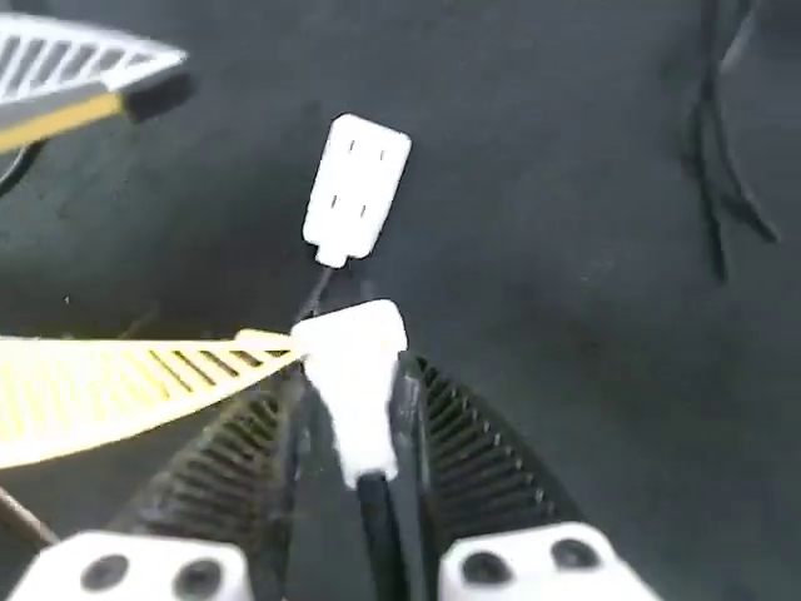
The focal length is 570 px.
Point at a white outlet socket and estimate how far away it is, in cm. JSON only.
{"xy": [359, 187], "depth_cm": 22.8}
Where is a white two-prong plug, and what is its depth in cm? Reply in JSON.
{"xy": [353, 349], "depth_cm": 12.7}
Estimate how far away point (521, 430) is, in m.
0.28
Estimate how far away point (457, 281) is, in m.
0.26
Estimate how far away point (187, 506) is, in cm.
8.4
